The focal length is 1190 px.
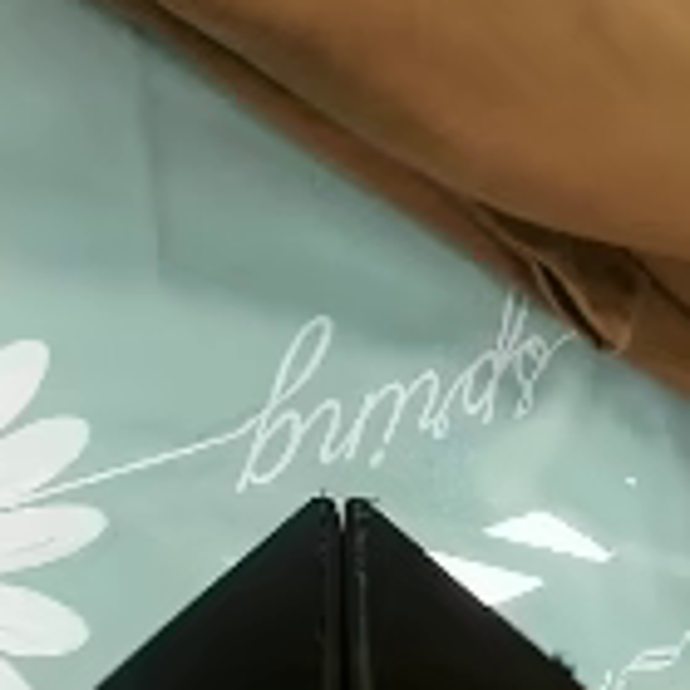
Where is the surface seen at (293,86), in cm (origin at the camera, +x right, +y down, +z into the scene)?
(-1.1, -5.7, 26.4)

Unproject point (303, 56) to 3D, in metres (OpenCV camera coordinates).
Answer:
(-0.009, -0.062, 0.256)

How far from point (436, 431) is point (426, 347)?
0.022 m

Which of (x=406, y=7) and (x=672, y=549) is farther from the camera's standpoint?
(x=672, y=549)

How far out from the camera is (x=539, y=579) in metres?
0.333

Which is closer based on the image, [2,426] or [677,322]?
[2,426]

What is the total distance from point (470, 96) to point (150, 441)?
0.106 meters

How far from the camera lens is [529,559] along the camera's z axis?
329 millimetres

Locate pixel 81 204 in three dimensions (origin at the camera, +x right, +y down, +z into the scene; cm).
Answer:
(-5.4, -2.9, 24.4)

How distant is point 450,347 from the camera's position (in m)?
0.302

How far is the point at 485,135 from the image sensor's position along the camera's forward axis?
0.902ft

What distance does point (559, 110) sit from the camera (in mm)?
282

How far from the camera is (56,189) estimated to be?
24.0cm

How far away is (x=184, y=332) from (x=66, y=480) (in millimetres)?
41

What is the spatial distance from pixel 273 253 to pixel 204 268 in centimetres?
1.8

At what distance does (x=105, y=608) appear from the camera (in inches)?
10.28

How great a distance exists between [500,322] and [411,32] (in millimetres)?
84

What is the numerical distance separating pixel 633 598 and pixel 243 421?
15.0cm

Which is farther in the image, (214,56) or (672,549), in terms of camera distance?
(672,549)

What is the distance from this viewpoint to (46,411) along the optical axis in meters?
0.246

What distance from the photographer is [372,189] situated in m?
0.282
